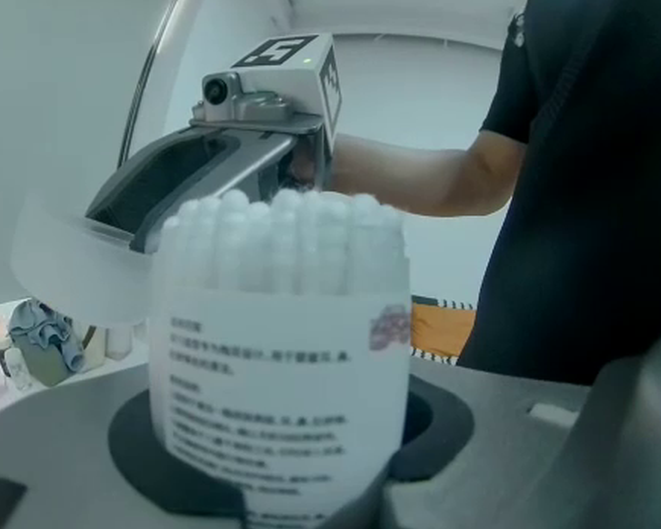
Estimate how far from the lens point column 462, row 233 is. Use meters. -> 1.7 m.
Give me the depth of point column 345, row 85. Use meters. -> 1.6 m.
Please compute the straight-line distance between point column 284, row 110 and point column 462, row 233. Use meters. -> 1.9 m.
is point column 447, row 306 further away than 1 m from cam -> Yes.
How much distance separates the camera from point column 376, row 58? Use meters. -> 1.6 m.
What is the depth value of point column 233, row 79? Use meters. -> 0.1 m.
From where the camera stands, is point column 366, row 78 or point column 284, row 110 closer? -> Point column 284, row 110.
